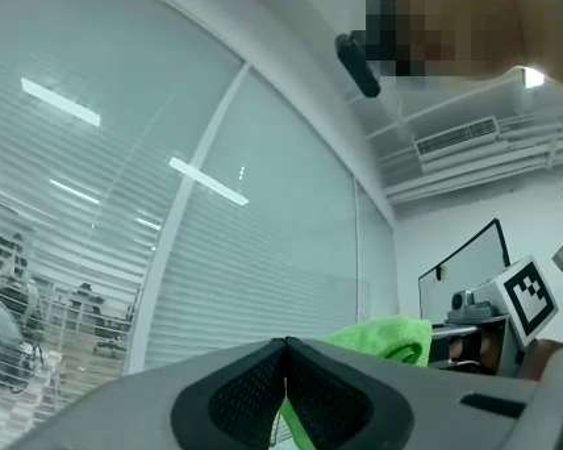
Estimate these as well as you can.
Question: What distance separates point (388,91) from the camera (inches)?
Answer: It's roughly 66.7 in from the lens.

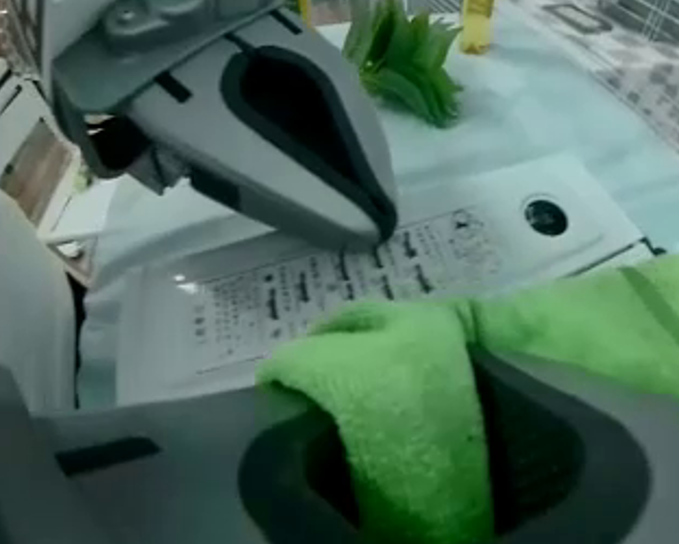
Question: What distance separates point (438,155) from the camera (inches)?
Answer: It's roughly 10.8 in from the lens.

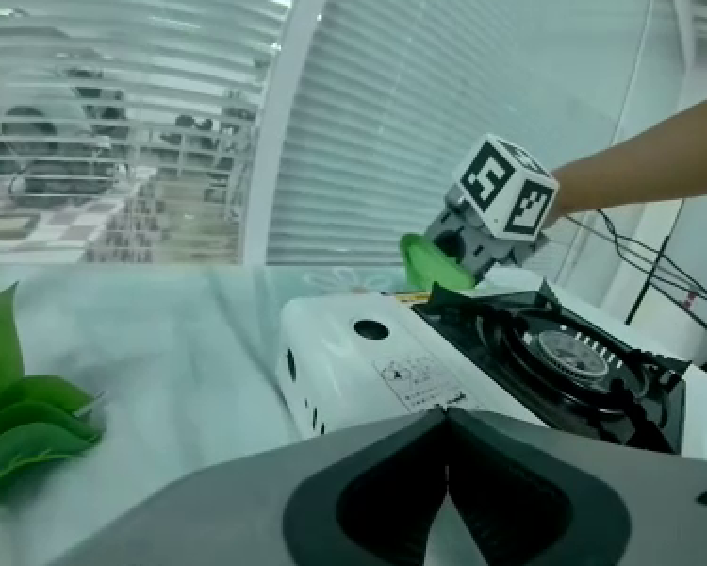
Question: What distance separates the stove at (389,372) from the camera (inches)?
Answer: It's roughly 5.8 in from the lens.

